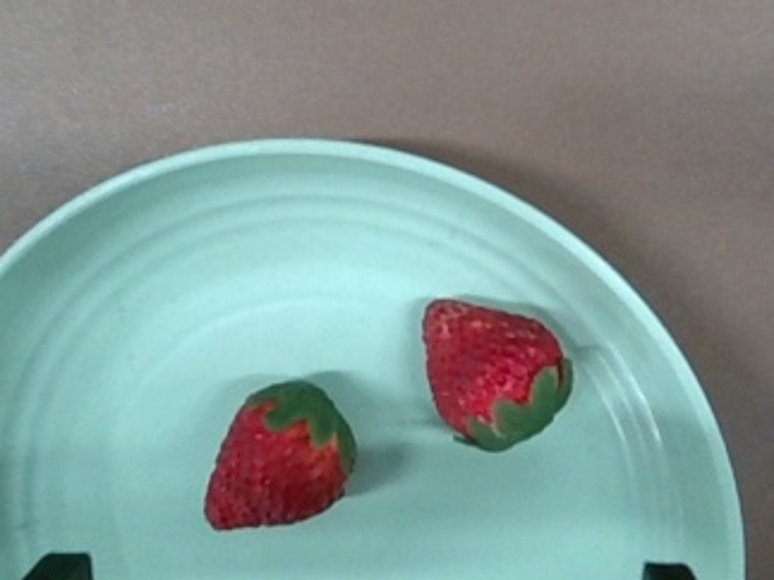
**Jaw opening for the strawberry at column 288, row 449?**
3 centimetres

